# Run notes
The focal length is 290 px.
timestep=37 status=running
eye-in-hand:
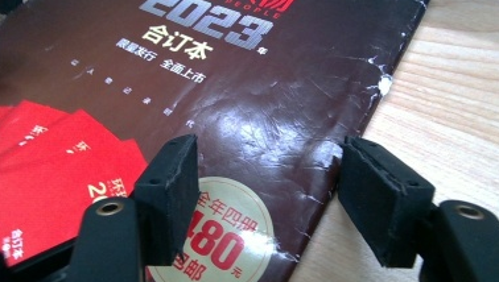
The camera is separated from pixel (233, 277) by 0.09 metres.
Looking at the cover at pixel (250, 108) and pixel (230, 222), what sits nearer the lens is pixel (230, 222).
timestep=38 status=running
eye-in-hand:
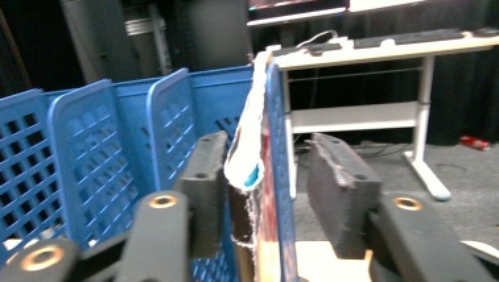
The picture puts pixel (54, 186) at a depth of 0.31 metres.
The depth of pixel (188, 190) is 0.08 metres.
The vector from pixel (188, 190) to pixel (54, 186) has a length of 0.31 metres.
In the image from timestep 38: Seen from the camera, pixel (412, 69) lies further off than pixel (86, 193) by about 1.29 metres.
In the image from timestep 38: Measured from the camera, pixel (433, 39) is 1.23 metres away.
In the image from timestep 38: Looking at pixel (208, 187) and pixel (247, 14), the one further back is pixel (247, 14).
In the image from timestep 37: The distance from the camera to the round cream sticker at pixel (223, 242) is 0.10 metres.
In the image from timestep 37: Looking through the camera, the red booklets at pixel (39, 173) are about 0.12 metres away.
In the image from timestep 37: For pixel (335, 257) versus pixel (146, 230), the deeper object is pixel (335, 257).
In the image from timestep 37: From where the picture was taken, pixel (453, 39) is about 0.14 metres away.
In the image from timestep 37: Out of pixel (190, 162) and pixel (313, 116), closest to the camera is pixel (190, 162).
